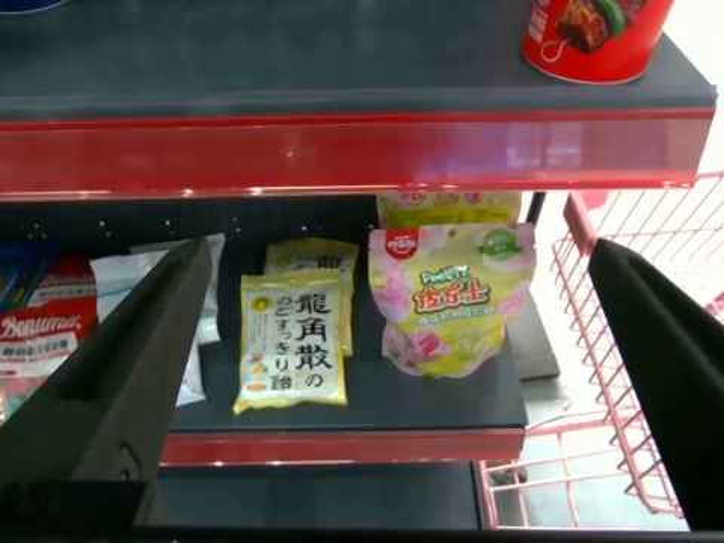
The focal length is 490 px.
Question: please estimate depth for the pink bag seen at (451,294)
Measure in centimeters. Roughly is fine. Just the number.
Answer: 54

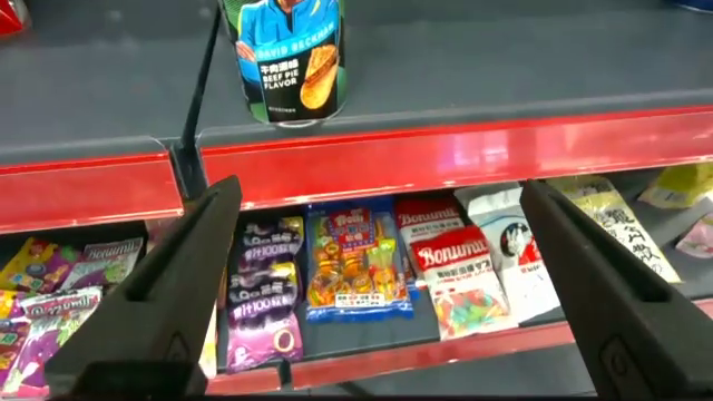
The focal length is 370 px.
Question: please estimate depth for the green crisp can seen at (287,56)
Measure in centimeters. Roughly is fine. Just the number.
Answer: 18

